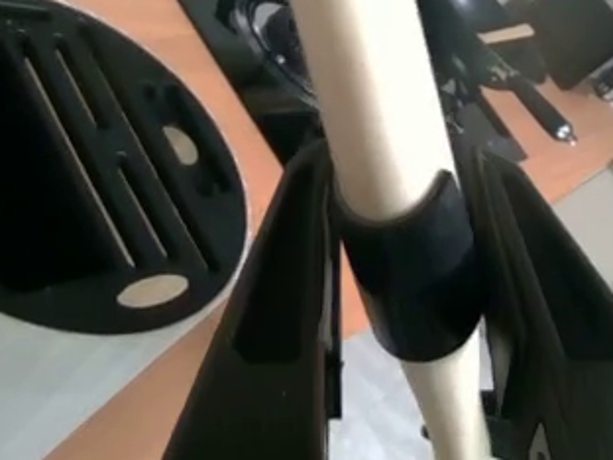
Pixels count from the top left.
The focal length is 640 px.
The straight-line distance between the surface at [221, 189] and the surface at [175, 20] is 17.7 inches.
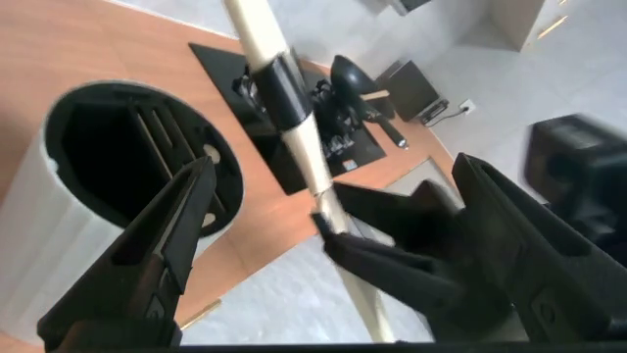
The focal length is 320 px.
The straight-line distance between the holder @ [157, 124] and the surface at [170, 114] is 0.7 inches.
